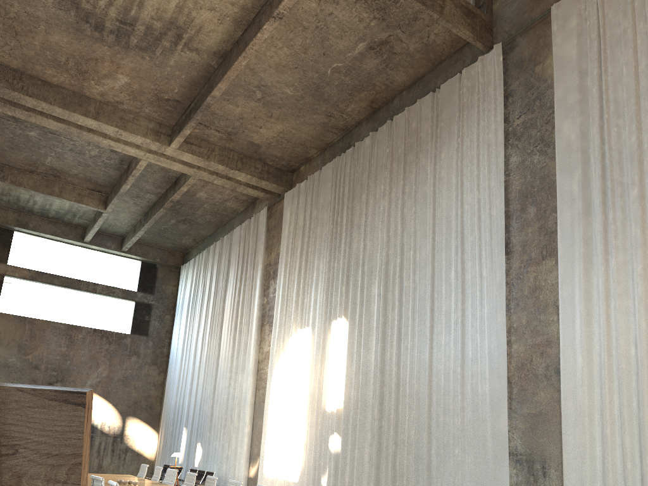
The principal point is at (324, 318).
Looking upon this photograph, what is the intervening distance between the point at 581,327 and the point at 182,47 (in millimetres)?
9396

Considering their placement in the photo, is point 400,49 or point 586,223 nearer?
point 586,223

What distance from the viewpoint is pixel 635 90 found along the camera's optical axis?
739cm

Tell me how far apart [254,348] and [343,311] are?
4424 millimetres

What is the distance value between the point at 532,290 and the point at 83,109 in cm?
1100

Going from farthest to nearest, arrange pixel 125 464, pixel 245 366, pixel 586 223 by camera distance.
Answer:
pixel 125 464 → pixel 245 366 → pixel 586 223

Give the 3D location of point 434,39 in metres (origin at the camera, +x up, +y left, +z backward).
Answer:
(5.37, -2.13, -10.71)

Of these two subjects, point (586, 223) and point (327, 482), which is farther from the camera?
point (327, 482)

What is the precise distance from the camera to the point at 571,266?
7754mm

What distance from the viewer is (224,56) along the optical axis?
11.6m

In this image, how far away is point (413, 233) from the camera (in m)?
10.8

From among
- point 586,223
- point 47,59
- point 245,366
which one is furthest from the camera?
point 245,366

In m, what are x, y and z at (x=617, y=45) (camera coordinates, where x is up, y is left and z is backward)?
(3.83, -4.12, -7.79)

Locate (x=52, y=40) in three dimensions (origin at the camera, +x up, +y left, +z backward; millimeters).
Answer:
(5719, 5603, -11465)

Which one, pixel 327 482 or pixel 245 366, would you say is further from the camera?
pixel 245 366

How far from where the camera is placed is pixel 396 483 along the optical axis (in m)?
9.92

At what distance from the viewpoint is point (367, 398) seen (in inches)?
434

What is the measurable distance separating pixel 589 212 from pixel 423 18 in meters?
5.09

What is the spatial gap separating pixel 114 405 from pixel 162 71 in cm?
1356

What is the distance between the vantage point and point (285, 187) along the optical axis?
52.5ft

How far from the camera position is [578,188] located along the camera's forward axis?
785 centimetres

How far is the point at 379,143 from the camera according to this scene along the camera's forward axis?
12.4m

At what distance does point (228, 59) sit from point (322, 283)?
523cm
